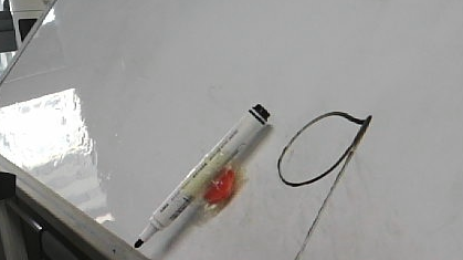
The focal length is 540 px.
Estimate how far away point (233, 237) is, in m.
0.376
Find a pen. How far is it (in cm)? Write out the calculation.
Location: (243, 133)
Edges: (134, 246), (265, 110)
Size in pixels = √((265 − 134)² + (246 − 110)²) = 189 px
Actual size ≈ 14.4 cm
Distance = focal length × actual size / size in pixels = 540 × 14.4 / 189 = 41.1 cm
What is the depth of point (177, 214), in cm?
39.7
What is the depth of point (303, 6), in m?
0.446
